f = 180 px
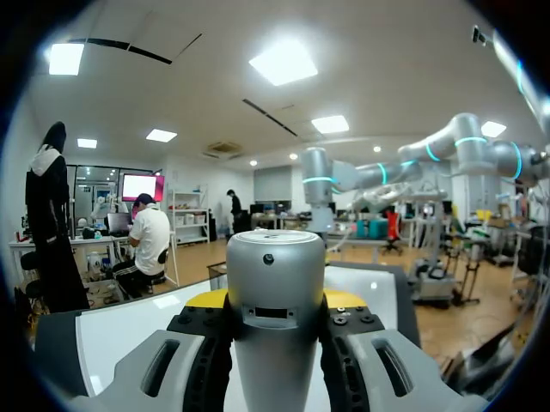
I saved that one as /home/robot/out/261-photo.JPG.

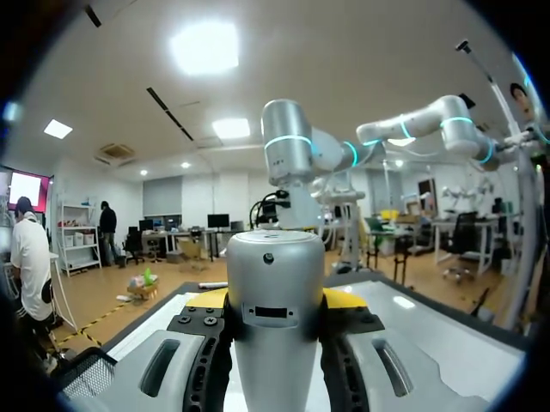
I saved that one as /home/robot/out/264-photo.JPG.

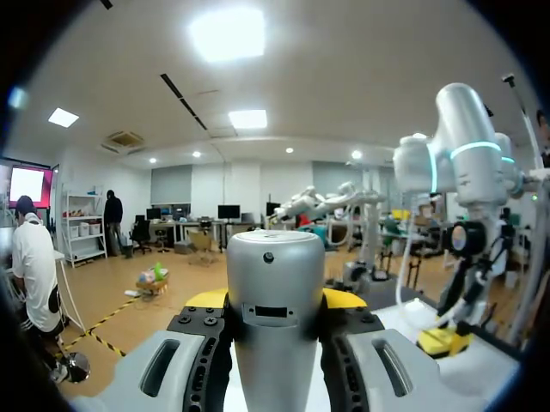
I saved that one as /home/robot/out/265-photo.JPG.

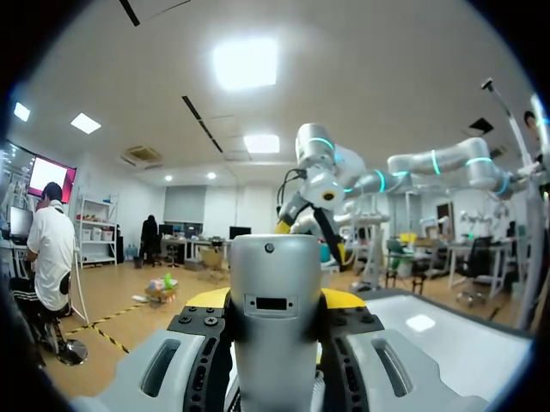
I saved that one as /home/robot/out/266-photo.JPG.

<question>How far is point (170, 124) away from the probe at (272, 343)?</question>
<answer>3.16 m</answer>
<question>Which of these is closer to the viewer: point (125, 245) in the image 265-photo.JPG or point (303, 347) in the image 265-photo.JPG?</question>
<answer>point (303, 347) in the image 265-photo.JPG</answer>
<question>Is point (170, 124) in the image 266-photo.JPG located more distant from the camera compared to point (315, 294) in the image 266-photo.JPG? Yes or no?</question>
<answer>yes</answer>
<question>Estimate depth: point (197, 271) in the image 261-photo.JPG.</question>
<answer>2.65 m</answer>
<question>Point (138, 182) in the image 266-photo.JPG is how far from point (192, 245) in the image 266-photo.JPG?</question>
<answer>2.49 m</answer>
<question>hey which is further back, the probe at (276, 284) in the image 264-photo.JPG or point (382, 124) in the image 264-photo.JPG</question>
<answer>point (382, 124) in the image 264-photo.JPG</answer>
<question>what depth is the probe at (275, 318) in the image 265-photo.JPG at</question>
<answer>0.07 m</answer>
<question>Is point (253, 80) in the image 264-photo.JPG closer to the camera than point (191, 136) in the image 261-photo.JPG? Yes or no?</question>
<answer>yes</answer>
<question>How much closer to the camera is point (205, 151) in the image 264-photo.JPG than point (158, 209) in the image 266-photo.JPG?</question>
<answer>1.28 m</answer>
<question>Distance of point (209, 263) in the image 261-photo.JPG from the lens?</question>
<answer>3.15 m</answer>
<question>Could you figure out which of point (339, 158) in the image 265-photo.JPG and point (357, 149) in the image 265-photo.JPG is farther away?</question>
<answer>point (339, 158) in the image 265-photo.JPG</answer>
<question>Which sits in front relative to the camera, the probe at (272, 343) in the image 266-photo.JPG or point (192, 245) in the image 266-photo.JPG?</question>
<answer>the probe at (272, 343) in the image 266-photo.JPG</answer>
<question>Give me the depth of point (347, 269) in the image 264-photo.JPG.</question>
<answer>2.05 m</answer>
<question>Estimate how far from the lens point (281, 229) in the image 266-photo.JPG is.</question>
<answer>0.33 m</answer>
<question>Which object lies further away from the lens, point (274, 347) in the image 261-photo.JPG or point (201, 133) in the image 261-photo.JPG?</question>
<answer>point (201, 133) in the image 261-photo.JPG</answer>
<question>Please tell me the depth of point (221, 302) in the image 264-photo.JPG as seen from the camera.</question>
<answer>0.08 m</answer>
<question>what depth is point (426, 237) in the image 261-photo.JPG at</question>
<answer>1.58 m</answer>
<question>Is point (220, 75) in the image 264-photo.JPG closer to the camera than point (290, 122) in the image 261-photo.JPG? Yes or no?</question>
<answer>yes</answer>
